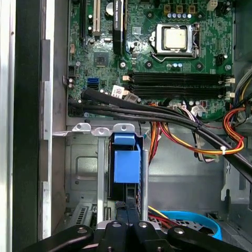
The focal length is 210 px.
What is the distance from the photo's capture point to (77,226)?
10.4cm

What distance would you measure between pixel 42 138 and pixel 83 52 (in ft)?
0.631

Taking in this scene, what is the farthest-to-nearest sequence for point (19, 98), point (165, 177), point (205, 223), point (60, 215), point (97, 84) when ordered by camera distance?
point (165, 177)
point (97, 84)
point (60, 215)
point (205, 223)
point (19, 98)

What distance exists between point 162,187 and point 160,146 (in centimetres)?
6.3

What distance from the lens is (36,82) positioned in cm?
14.8

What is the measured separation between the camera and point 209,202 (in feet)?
1.082

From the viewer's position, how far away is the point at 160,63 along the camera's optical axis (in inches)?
12.24

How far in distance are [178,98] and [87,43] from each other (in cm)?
15.5

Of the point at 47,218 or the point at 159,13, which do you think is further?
the point at 159,13

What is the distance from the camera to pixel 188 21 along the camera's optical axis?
315mm

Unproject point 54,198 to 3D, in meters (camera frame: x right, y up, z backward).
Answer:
(-0.086, -0.086, -0.240)

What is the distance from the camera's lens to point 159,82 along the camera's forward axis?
0.306 metres

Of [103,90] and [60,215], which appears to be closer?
[60,215]

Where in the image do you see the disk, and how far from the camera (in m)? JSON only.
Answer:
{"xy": [126, 163], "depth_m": 0.166}

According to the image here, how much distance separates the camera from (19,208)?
0.145 m

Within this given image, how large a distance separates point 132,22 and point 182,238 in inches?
11.67

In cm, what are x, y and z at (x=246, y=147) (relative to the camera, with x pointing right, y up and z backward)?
(15.9, -2.9, -28.3)

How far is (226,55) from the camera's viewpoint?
30.8cm
